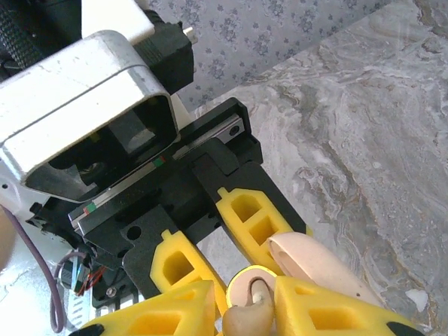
Would the lid located at 317,264 survive a crop that discards the right half of the image?
A) yes
B) no
=> B
Sweeping the lid located at 317,264 farther from the earbud located at 247,326: fingers go on which side of the lid located at 317,264, right or left, in the camera view?
A) left
B) right
=> A
